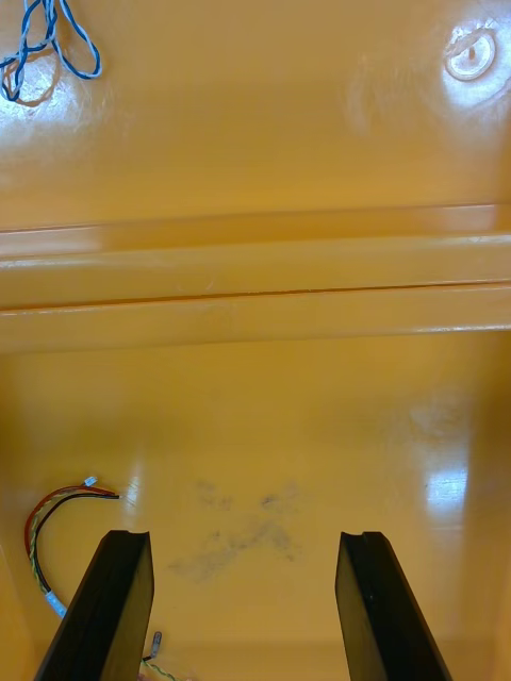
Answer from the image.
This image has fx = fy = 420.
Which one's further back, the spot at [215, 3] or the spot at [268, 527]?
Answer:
the spot at [268, 527]
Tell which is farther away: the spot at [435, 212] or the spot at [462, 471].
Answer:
the spot at [462, 471]
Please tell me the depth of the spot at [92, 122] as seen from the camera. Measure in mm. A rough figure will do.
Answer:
171 mm
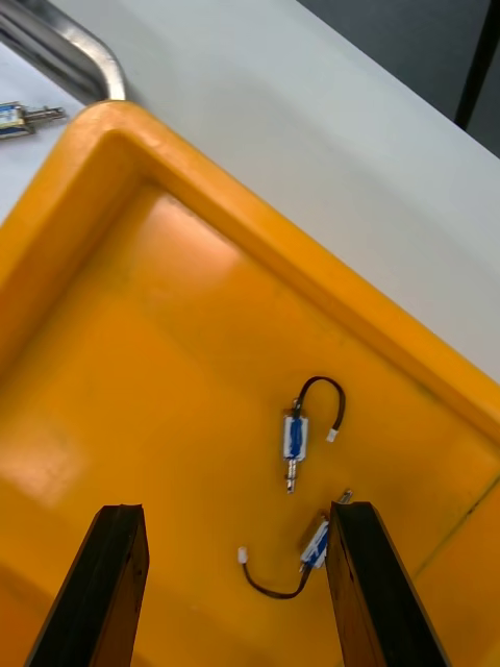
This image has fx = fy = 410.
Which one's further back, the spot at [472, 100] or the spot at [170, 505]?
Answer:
the spot at [472, 100]
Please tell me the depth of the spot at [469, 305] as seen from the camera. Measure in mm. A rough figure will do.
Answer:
266 mm
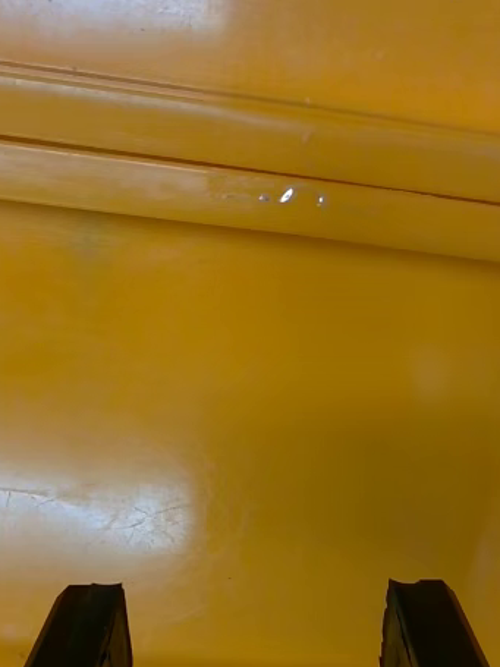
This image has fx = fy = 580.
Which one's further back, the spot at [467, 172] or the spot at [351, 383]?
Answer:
the spot at [351, 383]
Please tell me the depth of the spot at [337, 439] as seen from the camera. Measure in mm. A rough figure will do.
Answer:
249 mm
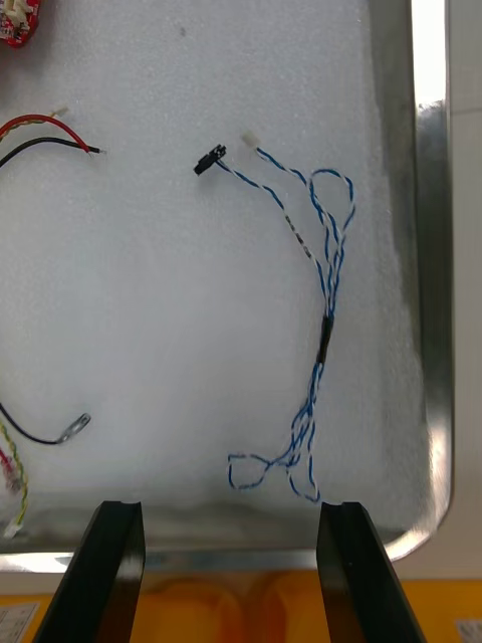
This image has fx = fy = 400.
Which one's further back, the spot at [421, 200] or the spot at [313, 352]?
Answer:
the spot at [313, 352]
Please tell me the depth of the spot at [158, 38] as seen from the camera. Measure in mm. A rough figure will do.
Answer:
154 mm
